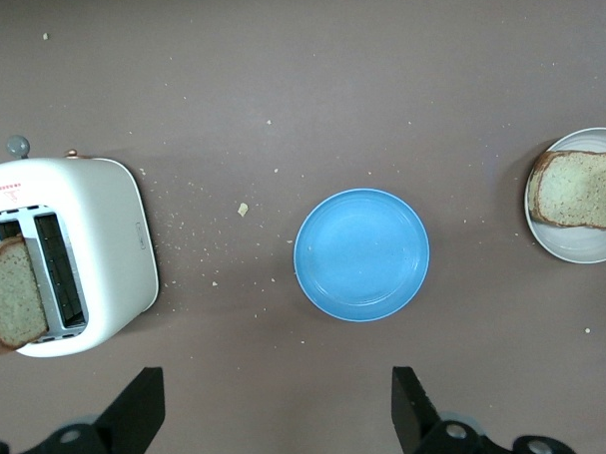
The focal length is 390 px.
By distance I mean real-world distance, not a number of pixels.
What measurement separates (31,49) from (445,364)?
770mm

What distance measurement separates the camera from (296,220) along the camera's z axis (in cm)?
57.7

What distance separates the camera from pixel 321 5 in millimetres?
538

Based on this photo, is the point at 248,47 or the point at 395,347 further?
the point at 395,347

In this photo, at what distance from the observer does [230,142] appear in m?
0.560

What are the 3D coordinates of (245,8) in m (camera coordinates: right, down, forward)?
(-0.081, -0.304, 0.536)

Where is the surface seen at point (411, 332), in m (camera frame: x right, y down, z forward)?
(0.171, 0.166, 0.604)

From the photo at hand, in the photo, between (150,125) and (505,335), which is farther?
(505,335)

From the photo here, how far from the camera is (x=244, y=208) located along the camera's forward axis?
1.879 feet

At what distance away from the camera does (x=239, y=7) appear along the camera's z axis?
0.536 metres

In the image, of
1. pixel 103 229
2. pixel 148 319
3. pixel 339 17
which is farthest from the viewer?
pixel 148 319

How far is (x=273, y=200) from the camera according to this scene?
22.53 inches

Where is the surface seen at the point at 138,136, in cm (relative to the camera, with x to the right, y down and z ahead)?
(-23.7, -13.1, 55.5)

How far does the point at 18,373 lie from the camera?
1.966ft

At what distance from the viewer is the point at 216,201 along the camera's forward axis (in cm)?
57.0

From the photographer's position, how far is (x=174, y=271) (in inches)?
22.95

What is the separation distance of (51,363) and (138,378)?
1.934 ft

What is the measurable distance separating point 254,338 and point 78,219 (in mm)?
309

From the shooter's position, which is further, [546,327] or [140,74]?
[546,327]

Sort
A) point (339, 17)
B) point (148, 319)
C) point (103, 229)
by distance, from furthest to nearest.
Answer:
point (148, 319), point (339, 17), point (103, 229)

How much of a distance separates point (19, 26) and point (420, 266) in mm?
661

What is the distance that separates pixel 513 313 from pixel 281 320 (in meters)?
0.365

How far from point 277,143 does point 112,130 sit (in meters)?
0.237
